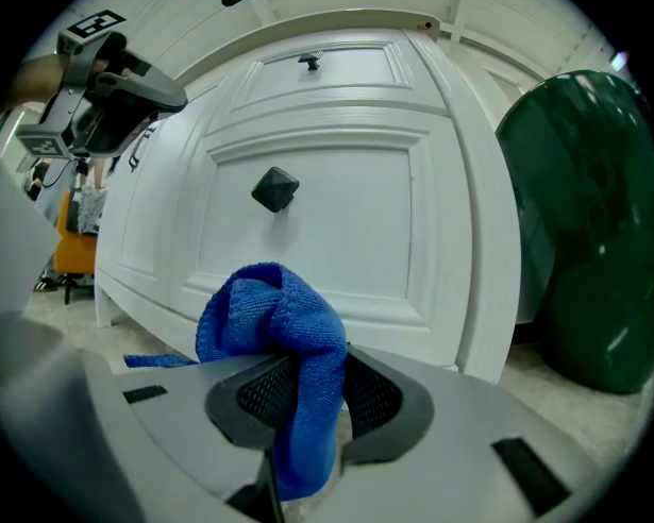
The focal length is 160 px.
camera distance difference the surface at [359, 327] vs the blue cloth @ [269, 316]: 2.9 cm
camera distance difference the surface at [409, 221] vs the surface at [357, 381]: 3.6 cm
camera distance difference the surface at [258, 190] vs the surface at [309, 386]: 3.3 cm
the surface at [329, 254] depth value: 11.9 cm
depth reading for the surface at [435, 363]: 9.5 cm
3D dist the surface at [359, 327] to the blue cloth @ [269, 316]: 6.3 cm
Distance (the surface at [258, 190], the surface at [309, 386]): 13.6 cm
